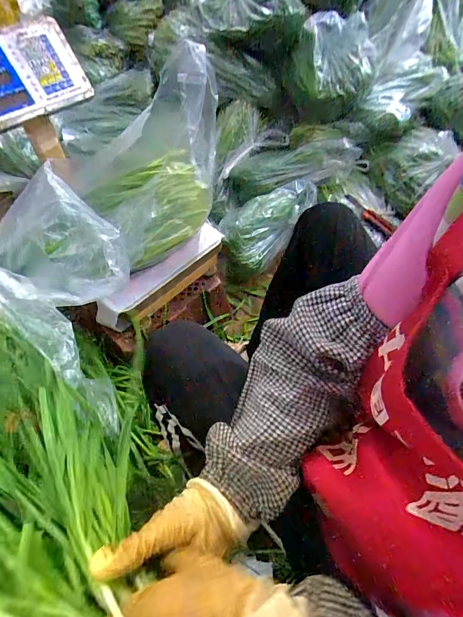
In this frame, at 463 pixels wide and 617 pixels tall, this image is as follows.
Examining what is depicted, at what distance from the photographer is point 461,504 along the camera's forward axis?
0.644 ft

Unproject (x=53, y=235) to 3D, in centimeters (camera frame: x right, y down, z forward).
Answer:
(-23.0, -9.4, 43.9)

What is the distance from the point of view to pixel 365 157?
1012mm

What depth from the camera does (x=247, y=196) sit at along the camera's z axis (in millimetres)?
1081

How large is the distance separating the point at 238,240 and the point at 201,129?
351mm

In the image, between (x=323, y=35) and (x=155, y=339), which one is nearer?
(x=155, y=339)

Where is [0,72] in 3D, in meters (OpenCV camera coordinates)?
(-0.457, -0.468, 0.674)

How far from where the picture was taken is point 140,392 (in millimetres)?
775

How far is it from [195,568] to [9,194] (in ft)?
4.847

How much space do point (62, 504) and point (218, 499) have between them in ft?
0.431

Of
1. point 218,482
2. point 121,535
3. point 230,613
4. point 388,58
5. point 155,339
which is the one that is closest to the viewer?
point 230,613

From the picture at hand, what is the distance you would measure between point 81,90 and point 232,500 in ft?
2.894

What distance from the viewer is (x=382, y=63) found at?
3.359 ft

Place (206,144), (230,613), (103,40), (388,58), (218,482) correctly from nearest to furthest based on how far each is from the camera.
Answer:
(230,613), (218,482), (206,144), (388,58), (103,40)

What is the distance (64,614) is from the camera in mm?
236

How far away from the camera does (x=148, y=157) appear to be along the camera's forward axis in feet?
2.810

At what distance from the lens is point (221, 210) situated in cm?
108.5

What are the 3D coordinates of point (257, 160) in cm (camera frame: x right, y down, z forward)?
(8.3, -47.3, 108.7)

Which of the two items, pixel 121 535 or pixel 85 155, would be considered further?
pixel 85 155

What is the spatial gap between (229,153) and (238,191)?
144 millimetres

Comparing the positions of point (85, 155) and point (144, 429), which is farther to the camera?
point (85, 155)

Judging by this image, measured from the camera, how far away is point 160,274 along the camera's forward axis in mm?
741

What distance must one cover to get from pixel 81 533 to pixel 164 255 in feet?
1.829
